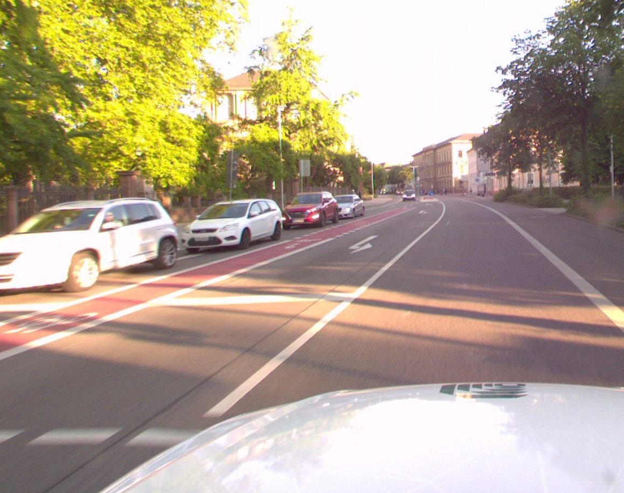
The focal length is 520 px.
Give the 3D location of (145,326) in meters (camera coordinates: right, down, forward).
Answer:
(-1.85, 0.91, 7.45)

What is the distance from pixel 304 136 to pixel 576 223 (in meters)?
48.6

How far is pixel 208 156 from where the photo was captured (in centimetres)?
3228

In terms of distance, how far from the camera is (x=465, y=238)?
50.0 ft

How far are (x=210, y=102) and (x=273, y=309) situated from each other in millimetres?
59819

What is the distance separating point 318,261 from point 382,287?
14.1 feet

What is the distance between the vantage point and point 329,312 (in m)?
6.95

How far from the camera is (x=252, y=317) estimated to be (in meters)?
7.18

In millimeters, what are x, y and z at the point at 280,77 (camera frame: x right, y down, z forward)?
(-2843, -16866, 55098)

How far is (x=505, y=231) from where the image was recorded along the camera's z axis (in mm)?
17204

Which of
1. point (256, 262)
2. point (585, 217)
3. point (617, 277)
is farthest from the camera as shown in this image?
point (585, 217)

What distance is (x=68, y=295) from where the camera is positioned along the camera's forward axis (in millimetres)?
10889

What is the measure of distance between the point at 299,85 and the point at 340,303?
2070 inches

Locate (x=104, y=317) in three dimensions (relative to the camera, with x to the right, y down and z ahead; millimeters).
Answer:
(-2573, 874, 8355)

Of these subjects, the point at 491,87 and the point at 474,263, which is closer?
the point at 474,263

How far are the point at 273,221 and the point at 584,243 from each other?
10644mm

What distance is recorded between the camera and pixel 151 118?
3136cm

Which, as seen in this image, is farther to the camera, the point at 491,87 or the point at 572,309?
the point at 491,87

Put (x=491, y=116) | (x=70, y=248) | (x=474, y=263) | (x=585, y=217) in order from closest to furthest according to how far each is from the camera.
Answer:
(x=474, y=263) → (x=70, y=248) → (x=585, y=217) → (x=491, y=116)

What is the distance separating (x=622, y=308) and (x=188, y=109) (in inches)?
2454

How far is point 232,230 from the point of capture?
658 inches

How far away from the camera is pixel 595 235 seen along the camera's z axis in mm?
14571

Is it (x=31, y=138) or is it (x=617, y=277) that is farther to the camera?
(x=31, y=138)
